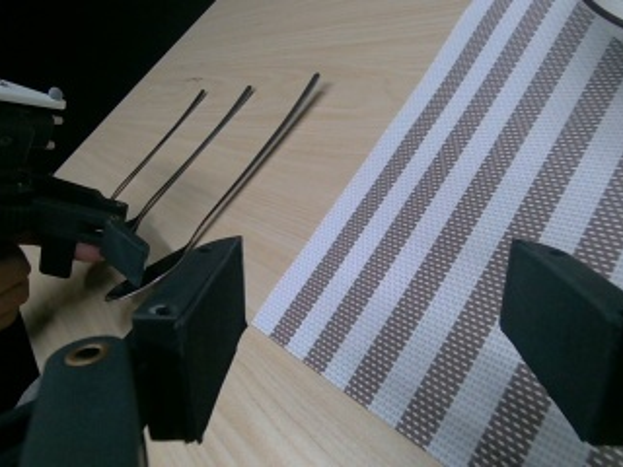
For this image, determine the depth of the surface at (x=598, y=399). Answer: 2.5 in, roughly.
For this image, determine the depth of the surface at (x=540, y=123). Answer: 6.2 in, roughly.
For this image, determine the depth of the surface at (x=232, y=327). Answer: 3.6 in, roughly.
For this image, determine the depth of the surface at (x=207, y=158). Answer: 12.4 in, roughly.
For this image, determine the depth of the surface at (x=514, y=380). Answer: 4.5 in, roughly.
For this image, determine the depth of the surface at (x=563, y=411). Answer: 2.9 in, roughly.
